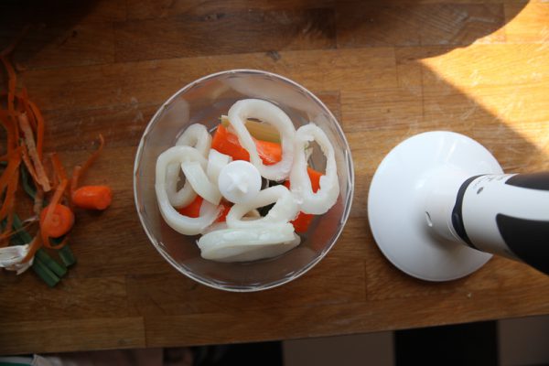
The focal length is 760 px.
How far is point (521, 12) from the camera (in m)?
0.45
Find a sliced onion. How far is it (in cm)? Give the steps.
Pixel: (248, 243)
Opposite edges: (200, 248), (298, 238)
Apparent size = sqrt((298 - 200)^2 + (248 - 238)^2) = 99 px
Actual size: about 4.7 cm
Depth = focal length * actual size / apparent size = 760 * 4.7 / 99 = 36.1 cm
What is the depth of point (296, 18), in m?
0.44
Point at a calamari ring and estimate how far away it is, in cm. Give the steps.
Pixel: (302, 175)
Opposite edges: (309, 123), (318, 214)
Apparent size = sqrt((318 - 309)^2 + (214 - 123)^2) = 91 px
Actual size: about 4.5 cm
Depth = focal length * actual size / apparent size = 760 * 4.5 / 91 = 37.6 cm
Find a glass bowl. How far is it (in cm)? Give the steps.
Pixel: (209, 113)
Opposite edges: (220, 73), (260, 289)
Apparent size = sqrt((260 - 220)^2 + (289 - 73)^2) = 220 px
Actual size: about 11.7 cm
Depth = focal length * actual size / apparent size = 760 * 11.7 / 220 = 40.4 cm
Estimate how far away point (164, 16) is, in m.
0.44
